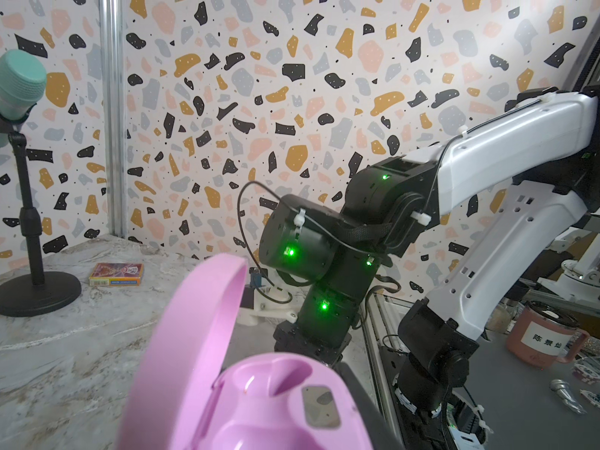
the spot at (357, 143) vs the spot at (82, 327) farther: spot at (357, 143)
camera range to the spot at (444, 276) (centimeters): 70.3
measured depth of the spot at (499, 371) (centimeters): 53.3
